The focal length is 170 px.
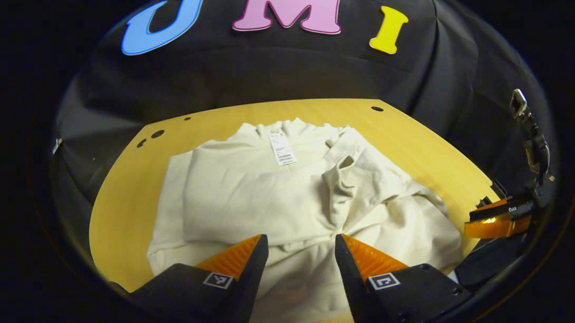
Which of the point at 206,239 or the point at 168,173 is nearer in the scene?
the point at 206,239

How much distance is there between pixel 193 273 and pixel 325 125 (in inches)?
15.85

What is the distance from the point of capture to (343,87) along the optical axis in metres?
0.560

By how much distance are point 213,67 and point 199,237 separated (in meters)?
0.495

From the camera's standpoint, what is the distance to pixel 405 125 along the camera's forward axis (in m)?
0.450

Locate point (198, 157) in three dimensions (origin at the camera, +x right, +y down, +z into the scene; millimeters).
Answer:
(-187, -11, 320)

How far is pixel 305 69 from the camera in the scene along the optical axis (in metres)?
0.474

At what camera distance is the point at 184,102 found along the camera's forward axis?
0.475 m

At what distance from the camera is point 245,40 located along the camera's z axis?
352 mm

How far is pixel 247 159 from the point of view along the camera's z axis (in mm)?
322

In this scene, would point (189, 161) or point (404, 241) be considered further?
point (189, 161)

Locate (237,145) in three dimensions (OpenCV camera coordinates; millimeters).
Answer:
(-107, -38, 345)

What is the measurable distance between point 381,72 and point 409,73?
0.599ft

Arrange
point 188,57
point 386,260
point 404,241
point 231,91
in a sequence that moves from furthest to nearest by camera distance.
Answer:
1. point 231,91
2. point 188,57
3. point 404,241
4. point 386,260

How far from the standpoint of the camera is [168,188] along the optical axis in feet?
0.833

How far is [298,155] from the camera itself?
32.5 cm

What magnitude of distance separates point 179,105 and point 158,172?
0.321 m

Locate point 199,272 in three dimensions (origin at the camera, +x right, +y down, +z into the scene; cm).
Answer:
(-5.1, 6.8, 6.5)

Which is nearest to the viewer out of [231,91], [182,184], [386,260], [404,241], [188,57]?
[386,260]

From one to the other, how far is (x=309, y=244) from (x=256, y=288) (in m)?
0.102

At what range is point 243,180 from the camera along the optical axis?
10.68 inches

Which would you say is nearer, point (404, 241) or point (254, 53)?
point (404, 241)

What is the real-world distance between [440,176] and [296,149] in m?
0.327
